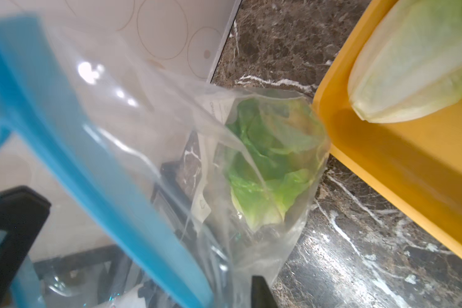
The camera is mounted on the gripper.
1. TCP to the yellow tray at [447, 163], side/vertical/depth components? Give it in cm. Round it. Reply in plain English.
21 centimeters right, 0 centimeters up and 13 centimeters forward in the gripper frame.
